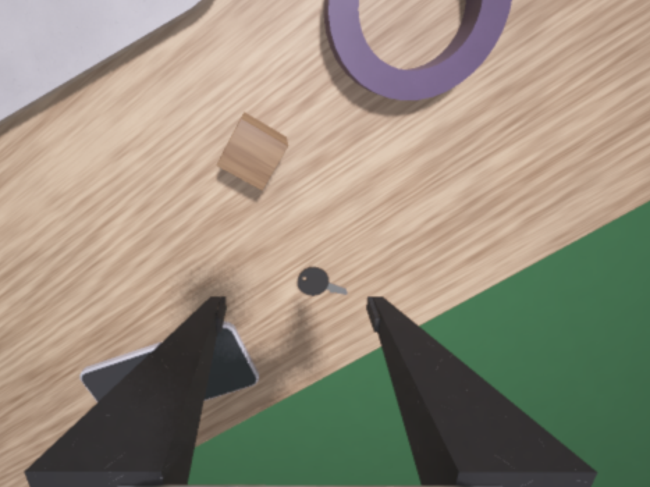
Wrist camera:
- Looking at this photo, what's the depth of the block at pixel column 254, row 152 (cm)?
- I'd estimate 26.7 centimetres.
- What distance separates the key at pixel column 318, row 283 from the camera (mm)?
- That's 353 millimetres.
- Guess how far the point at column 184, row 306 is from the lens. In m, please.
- About 0.349 metres.
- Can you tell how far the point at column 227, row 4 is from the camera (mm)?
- Its depth is about 261 millimetres.
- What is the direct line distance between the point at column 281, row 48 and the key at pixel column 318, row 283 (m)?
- About 0.186 metres, straight-line.
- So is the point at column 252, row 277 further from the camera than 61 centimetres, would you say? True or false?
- false
